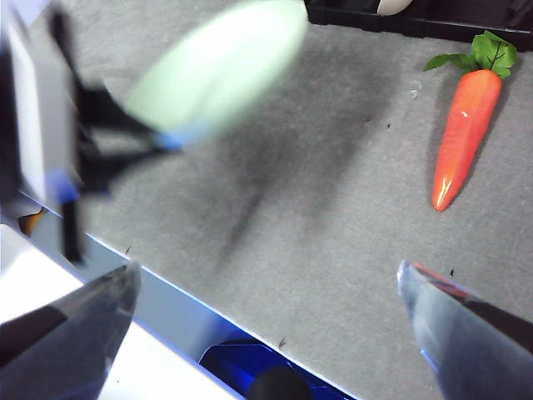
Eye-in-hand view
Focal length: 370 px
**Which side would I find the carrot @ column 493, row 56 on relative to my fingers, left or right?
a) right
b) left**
a

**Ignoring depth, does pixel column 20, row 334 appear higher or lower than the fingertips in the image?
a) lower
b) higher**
a

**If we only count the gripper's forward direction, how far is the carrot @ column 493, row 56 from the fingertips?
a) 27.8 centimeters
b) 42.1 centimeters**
a

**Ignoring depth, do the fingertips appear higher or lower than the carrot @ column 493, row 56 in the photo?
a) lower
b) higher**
a

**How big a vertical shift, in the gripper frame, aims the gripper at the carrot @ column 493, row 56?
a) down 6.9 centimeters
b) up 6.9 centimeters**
b

